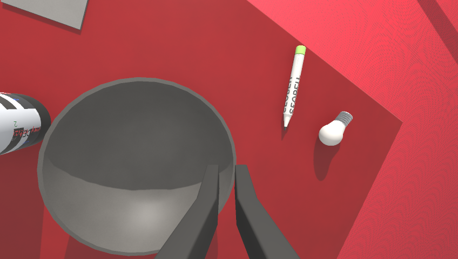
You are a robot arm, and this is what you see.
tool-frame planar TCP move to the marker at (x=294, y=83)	8.1 cm right / 1.7 cm up.
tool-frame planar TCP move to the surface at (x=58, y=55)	15.1 cm left / 5.2 cm up.
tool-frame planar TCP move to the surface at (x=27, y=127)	15.3 cm left / 0.3 cm up.
